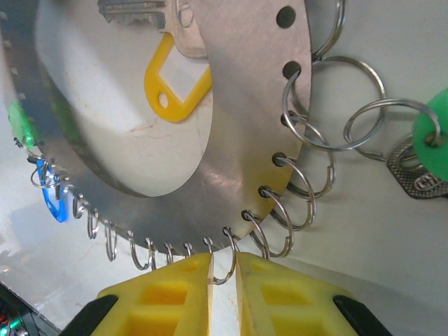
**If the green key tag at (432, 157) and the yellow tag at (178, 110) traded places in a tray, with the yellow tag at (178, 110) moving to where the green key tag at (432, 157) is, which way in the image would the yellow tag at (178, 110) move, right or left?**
right

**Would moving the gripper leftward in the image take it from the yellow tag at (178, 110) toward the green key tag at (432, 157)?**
no

